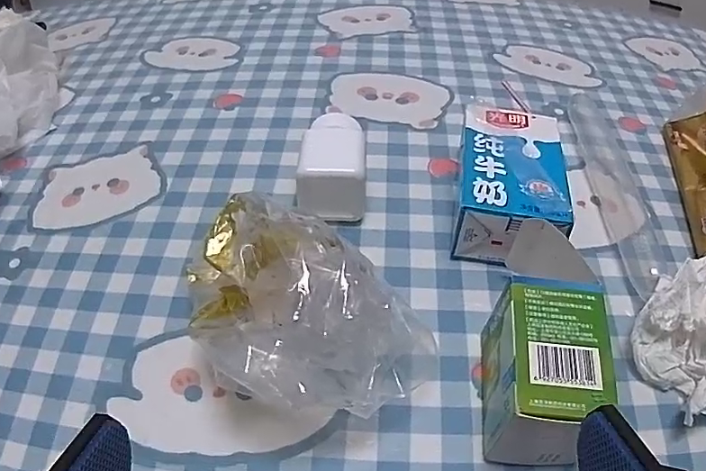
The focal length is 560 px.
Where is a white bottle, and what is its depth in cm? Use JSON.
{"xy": [331, 164], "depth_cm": 31.8}
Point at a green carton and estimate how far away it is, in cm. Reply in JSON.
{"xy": [547, 371], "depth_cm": 21.8}
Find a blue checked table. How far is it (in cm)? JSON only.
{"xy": [88, 308], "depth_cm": 30.0}
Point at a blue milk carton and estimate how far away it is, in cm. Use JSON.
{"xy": [511, 182], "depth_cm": 30.6}
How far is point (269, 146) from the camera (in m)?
0.40
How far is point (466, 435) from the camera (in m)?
0.25
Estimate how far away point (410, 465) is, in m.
0.24
